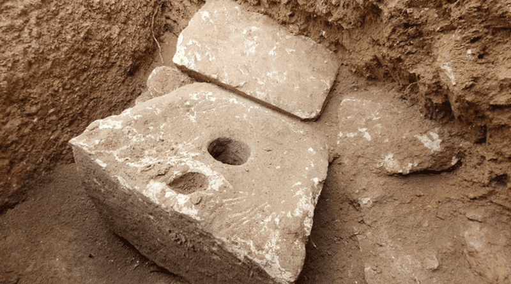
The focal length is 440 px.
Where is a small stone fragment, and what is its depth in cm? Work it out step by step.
Pixel: (392, 137)
Edges: (338, 117), (457, 159)
Apparent span = sqrt((457 - 338)^2 + (159 - 117)^2) = 126 px
Physical span ≈ 34.2 cm
Distance from the camera = focal length * physical span / apparent span = 440 * 34.2 / 126 = 119.4 cm
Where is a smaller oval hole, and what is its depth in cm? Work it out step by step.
Pixel: (190, 183)
Edges: (168, 186), (207, 180)
Apparent span = sqrt((207 - 168)^2 + (186 - 180)^2) = 39 px
Physical span ≈ 9.0 cm
Distance from the camera = focal length * physical span / apparent span = 440 * 9.0 / 39 = 101.5 cm
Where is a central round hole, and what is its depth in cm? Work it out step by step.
Pixel: (229, 151)
Edges: (207, 146), (250, 155)
Apparent span = sqrt((250 - 207)^2 + (155 - 146)^2) = 44 px
Physical span ≈ 11.3 cm
Distance from the camera = focal length * physical span / apparent span = 440 * 11.3 / 44 = 113.0 cm
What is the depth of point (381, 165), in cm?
119.3
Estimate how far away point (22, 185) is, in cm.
122.4
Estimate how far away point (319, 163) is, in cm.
112.0
